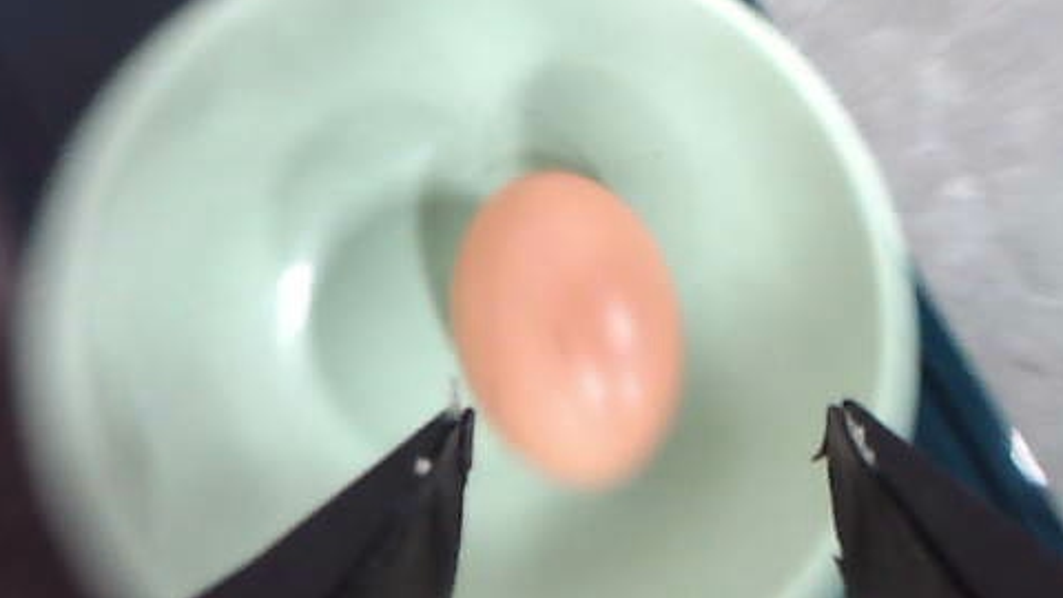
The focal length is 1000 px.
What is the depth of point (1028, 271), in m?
0.261
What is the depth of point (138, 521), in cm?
14.8
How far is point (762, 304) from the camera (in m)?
0.203
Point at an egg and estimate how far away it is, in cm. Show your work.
Position in the image: (565, 315)
Endpoints: (534, 173), (601, 485)
Size in pixels = sqrt((601 - 534)^2 + (485 - 173)^2) = 319 px
True size ≈ 6.4 cm
Distance from the camera = focal length * true size / size in pixels = 1000 * 6.4 / 319 = 20.1 cm
